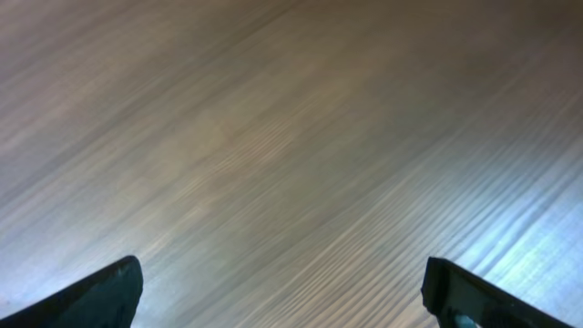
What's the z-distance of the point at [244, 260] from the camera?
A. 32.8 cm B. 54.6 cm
A
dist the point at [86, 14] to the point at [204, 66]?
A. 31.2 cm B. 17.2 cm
B
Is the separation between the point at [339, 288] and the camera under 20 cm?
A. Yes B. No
B
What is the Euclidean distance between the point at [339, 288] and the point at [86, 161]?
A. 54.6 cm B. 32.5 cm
B
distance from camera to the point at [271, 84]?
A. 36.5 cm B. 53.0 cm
A
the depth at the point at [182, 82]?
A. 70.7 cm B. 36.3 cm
B
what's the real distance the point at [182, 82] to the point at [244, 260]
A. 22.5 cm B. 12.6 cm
A
